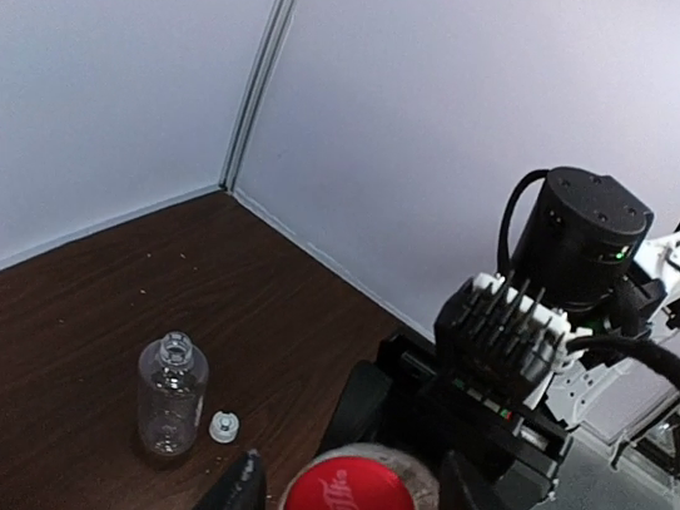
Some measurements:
relative depth the surface at x=644, y=38 wrt the surface at x=554, y=331 = 0.347 metres
the surface at x=668, y=78 observed depth = 0.456 metres
d(the surface at x=668, y=78, the surface at x=314, y=343) = 0.686 metres
